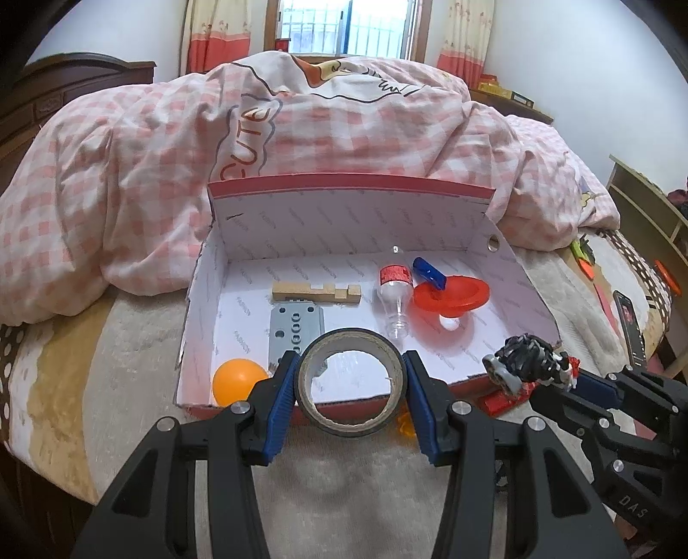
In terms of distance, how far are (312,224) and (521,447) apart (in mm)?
226

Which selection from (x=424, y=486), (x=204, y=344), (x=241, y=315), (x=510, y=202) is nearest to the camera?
(x=424, y=486)

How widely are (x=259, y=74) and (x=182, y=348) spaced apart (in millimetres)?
286

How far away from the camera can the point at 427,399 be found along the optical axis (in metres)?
0.083

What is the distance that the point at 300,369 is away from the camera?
107 mm

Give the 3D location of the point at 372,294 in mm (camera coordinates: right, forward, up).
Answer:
(20, 237, -5)

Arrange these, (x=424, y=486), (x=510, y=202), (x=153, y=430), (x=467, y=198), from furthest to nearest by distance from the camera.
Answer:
(x=510, y=202), (x=467, y=198), (x=424, y=486), (x=153, y=430)

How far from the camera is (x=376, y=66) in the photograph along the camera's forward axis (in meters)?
0.405

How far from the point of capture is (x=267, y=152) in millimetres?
225

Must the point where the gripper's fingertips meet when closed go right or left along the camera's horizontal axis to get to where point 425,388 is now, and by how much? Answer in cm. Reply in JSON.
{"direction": "right", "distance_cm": 2.8}

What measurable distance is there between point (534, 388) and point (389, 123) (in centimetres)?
27.0

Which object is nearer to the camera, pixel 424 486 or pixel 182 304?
pixel 424 486

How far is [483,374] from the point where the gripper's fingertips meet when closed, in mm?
89

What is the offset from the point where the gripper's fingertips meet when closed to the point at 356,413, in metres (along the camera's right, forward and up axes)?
(0.004, 0.018, -0.042)

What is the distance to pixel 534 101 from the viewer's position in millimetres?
1464

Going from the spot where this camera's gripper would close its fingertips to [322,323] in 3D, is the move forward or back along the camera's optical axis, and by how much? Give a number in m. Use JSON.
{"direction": "forward", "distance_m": 0.081}

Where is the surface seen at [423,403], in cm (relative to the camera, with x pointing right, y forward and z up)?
(2.5, 8.2, -4.0)

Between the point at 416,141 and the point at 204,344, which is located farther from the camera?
the point at 416,141

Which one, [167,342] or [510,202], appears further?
[510,202]

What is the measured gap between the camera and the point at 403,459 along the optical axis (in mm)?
150

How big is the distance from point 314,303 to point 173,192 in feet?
0.576

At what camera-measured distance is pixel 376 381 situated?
187mm

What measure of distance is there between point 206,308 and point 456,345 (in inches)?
8.24

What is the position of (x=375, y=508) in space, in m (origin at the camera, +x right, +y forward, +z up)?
(0.017, 0.125, -0.141)

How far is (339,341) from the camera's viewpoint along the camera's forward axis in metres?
0.116

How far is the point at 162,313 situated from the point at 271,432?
0.209 metres

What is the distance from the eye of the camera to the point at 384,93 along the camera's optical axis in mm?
239
